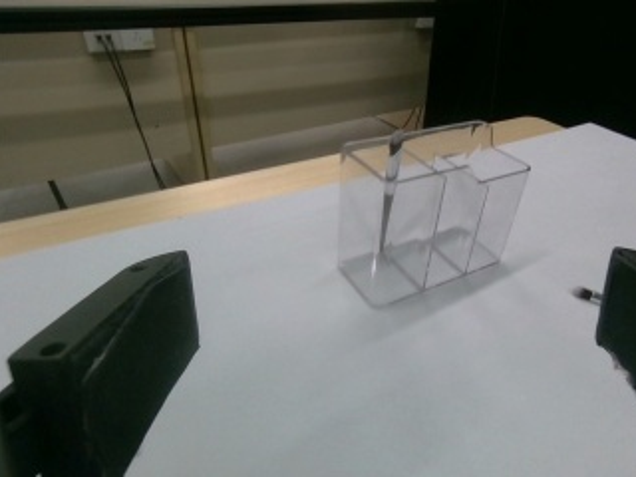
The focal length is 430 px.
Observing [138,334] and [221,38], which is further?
[221,38]

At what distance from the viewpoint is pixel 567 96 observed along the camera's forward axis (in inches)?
47.43

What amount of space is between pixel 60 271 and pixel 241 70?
4.195 ft

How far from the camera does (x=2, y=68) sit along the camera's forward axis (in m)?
1.14

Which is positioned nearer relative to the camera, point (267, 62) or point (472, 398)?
point (472, 398)

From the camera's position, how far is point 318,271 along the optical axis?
33.4cm

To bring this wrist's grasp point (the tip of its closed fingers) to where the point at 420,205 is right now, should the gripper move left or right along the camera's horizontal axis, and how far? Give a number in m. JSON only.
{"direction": "right", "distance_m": 0.044}

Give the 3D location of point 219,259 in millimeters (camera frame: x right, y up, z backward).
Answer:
(-76, -16, -346)

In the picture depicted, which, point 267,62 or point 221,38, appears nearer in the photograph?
point 221,38

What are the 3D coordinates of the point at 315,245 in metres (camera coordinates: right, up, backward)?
(-0.002, -0.006, -0.361)

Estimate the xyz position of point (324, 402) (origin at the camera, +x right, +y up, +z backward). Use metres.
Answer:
(0.004, -0.092, -0.241)

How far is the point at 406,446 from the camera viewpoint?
0.720ft

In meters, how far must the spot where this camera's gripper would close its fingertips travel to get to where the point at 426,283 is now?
0.21

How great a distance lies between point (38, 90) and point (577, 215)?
1321 millimetres

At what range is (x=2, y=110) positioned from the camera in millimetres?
1180

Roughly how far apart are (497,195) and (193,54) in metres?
1.30

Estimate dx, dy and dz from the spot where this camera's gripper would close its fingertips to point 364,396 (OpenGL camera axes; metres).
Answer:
(0.008, -0.083, -0.132)

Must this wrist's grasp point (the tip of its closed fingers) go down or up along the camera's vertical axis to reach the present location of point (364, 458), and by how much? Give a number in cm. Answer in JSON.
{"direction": "down", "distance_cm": 10.3}

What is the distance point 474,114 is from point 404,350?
145.9 cm

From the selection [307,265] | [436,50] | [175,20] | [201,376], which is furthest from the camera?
[436,50]

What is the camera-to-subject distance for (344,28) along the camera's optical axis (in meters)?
1.58

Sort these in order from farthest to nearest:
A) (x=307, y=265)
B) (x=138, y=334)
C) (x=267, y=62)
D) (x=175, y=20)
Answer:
(x=267, y=62)
(x=175, y=20)
(x=307, y=265)
(x=138, y=334)

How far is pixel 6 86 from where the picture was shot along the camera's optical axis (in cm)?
116.1

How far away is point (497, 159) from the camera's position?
12.58 inches

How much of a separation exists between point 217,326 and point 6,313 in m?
0.14

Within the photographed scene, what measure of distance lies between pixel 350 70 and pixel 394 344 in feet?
5.24

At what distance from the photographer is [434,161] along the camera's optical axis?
12.76 inches
